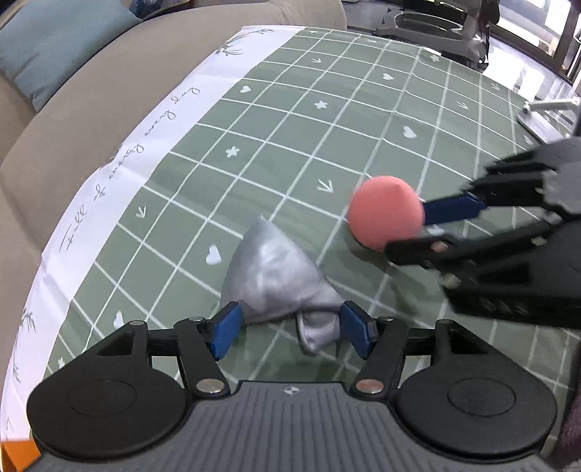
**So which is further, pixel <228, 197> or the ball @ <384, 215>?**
My answer is pixel <228, 197>.

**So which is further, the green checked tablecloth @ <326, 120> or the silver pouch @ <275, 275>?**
My answer is the green checked tablecloth.

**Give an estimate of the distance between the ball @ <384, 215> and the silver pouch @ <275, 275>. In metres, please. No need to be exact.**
Around 0.07m, point to point.

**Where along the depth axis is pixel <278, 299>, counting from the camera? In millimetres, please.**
Estimated at 158mm.

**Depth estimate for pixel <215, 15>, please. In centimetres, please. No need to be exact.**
Depth: 43cm.

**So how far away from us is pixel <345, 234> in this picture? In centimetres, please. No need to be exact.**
That's 19cm.

